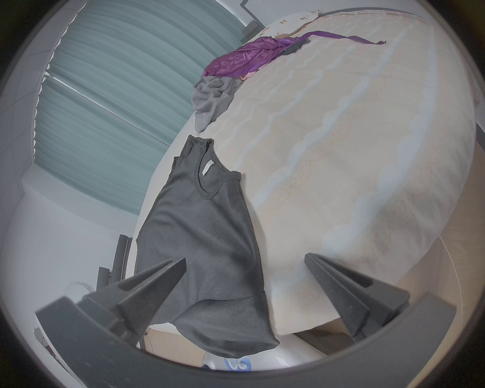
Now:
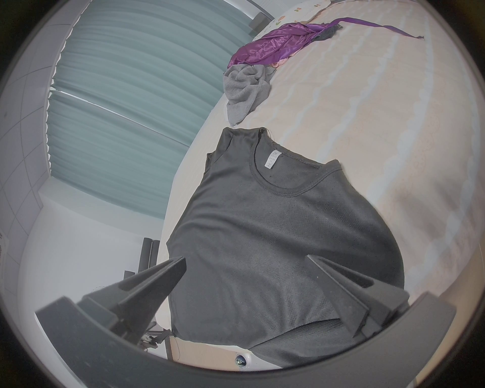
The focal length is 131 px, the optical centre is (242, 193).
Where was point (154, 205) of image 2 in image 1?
[132, 202]
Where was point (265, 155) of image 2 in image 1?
[205, 164]
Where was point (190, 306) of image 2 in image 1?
hidden
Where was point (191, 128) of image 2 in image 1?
[174, 128]
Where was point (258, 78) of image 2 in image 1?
[221, 91]
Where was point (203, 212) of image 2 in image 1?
[162, 209]
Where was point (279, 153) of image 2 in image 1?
[212, 162]
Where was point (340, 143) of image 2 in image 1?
[248, 156]
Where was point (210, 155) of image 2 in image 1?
[176, 158]
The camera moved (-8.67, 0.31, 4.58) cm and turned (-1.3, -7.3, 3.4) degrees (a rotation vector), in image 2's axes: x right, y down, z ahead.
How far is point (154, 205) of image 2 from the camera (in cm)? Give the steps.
In image 1: (132, 202)
Lens distortion: too large to triangulate
Depth ≈ 212.6 cm
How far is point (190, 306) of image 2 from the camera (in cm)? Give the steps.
In image 1: hidden, so can't triangulate
Depth ≈ 24.1 cm
